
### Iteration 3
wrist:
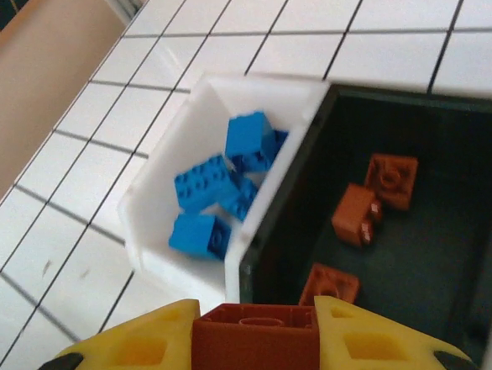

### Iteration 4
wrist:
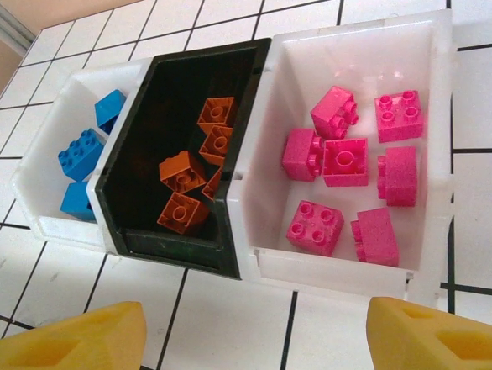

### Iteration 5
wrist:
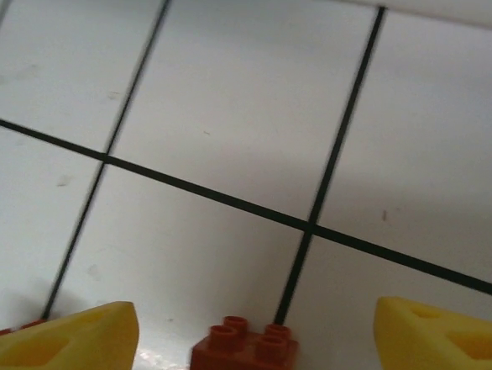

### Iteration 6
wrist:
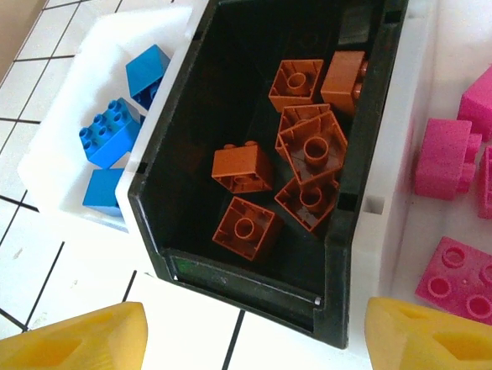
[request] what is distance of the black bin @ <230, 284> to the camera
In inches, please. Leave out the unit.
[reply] 6.8
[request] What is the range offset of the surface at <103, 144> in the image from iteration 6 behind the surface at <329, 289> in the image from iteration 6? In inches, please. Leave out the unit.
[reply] 4.7
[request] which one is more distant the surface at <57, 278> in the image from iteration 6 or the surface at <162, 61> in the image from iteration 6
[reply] surface at <57, 278> in the image from iteration 6
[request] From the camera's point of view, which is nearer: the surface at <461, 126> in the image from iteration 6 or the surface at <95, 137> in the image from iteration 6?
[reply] surface at <461, 126> in the image from iteration 6
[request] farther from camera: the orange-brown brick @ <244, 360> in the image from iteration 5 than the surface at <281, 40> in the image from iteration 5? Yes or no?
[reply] No.
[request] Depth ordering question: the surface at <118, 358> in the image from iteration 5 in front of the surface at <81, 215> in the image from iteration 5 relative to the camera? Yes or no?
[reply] Yes.
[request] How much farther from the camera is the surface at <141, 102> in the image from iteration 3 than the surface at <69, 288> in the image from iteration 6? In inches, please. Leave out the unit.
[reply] 6.8
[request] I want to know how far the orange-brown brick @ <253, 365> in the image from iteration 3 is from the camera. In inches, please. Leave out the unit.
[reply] 2.7
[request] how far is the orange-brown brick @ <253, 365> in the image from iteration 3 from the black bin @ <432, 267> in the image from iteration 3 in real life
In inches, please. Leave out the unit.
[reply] 7.7
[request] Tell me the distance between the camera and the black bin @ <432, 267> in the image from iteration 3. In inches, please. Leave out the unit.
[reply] 8.6
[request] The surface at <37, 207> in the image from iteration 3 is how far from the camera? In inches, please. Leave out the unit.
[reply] 17.3
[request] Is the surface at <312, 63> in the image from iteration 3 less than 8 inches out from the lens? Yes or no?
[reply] No.
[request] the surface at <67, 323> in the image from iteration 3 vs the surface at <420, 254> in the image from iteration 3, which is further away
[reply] surface at <67, 323> in the image from iteration 3
